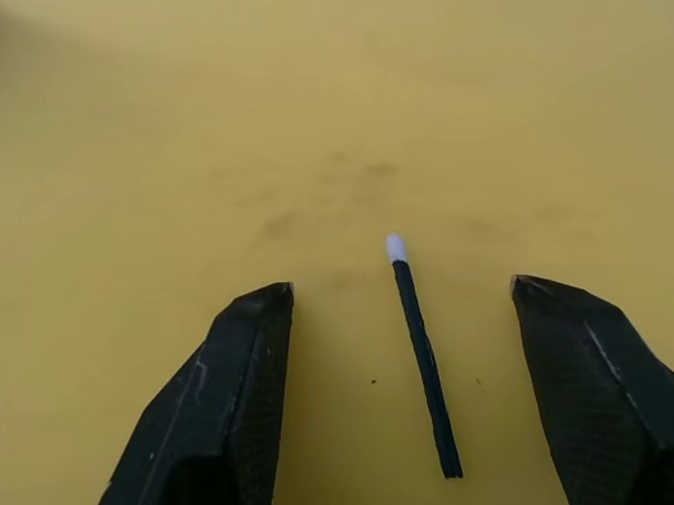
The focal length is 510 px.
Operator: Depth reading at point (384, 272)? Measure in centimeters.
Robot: 11.3
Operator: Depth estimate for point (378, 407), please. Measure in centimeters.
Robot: 9.6
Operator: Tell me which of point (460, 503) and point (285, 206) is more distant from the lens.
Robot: point (285, 206)
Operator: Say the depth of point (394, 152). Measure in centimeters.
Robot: 12.9
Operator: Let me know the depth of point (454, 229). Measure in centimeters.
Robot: 11.7
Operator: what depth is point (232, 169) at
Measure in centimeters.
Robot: 12.9
